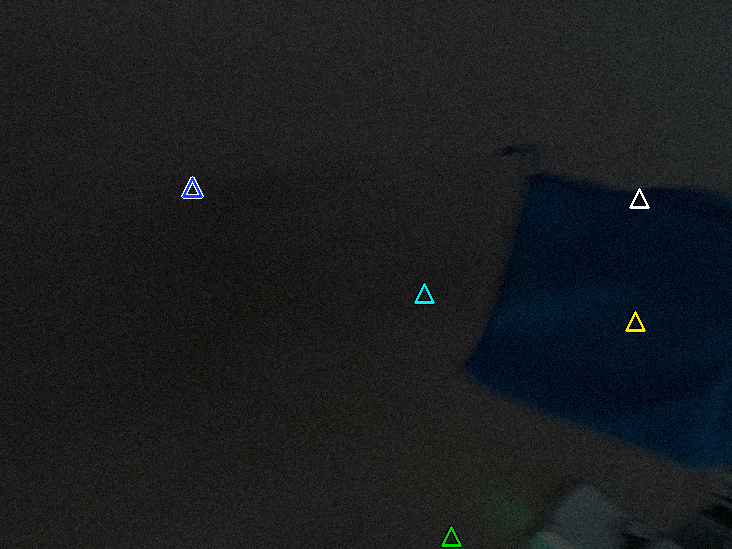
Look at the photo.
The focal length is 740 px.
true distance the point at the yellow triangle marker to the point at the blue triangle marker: 325 mm.
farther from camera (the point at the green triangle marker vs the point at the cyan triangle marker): The point at the green triangle marker.
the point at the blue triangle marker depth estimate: 557 mm.
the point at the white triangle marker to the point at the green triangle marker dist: 624 mm.
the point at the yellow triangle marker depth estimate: 444 mm.
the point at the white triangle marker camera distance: 455 mm.
